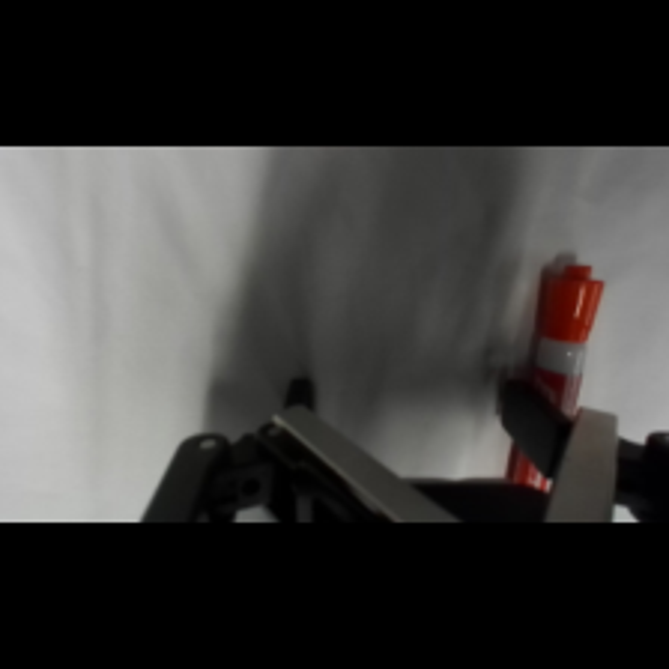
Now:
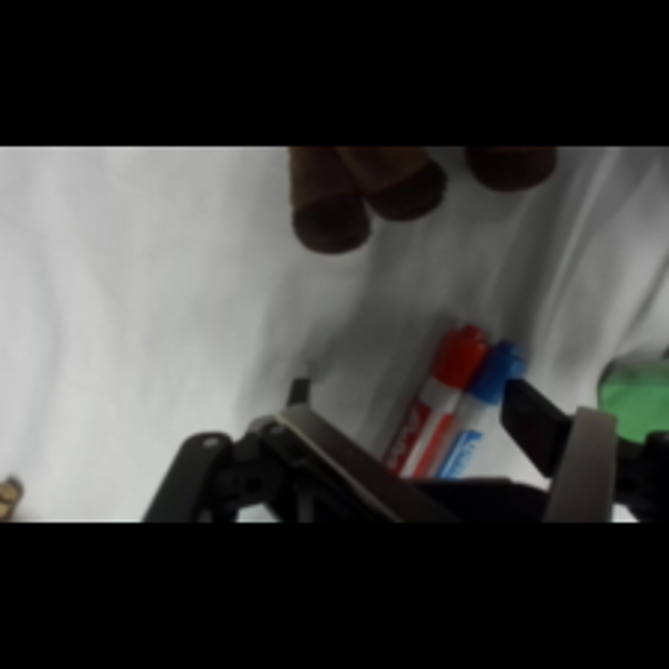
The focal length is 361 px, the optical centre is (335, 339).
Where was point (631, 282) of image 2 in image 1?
out of view
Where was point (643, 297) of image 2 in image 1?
out of view
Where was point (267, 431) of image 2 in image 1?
on the gripper
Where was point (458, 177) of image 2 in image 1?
out of view
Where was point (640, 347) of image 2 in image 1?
out of view
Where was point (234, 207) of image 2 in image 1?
out of view
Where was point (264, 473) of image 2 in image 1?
on the gripper
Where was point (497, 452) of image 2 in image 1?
out of view
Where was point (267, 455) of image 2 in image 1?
on the gripper
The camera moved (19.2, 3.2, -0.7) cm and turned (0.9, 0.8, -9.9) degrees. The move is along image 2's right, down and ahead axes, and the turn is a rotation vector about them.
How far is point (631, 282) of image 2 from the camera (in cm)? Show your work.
In image 1: out of view, so can't triangulate
Estimated depth ≈ 16.7 cm
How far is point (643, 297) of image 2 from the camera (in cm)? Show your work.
In image 1: out of view, so can't triangulate
Estimated depth ≈ 16.8 cm
